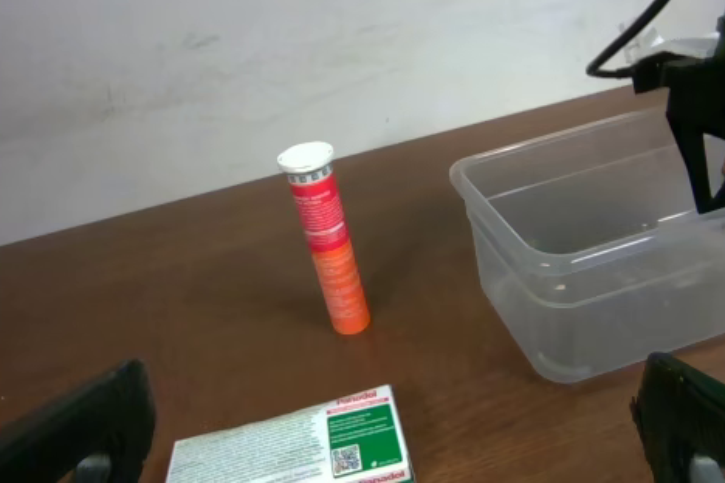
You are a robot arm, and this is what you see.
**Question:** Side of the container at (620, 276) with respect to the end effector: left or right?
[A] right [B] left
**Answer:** A

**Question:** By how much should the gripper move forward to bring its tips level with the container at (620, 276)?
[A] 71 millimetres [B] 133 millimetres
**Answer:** B

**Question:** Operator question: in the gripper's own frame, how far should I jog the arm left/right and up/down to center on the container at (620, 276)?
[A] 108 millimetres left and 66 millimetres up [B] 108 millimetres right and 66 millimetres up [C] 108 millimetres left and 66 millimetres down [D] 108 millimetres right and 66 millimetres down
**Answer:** D

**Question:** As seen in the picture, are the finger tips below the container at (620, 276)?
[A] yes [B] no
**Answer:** A

